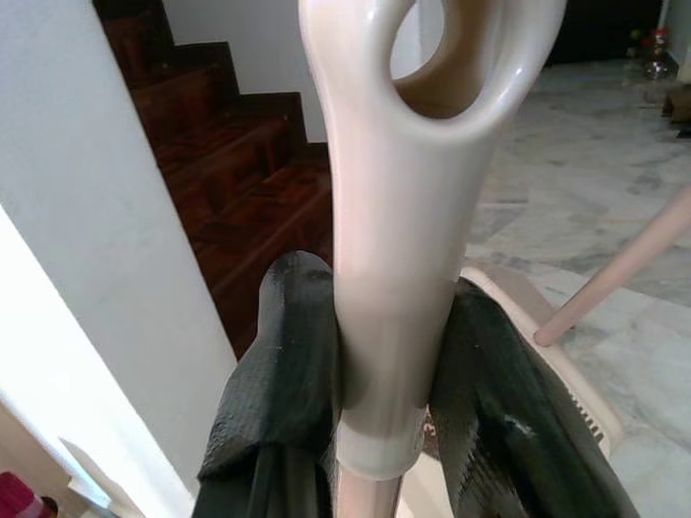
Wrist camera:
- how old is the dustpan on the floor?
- can't tell from the photo
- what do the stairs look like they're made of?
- dark reddish-brown wood
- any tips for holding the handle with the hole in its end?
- grip it firmly, the glossy surface may slip
- So how far away from us is pixel (158,455) in this picture? No need to be exact. Say it as you would aloud.
- five hundred twenty-eight millimetres
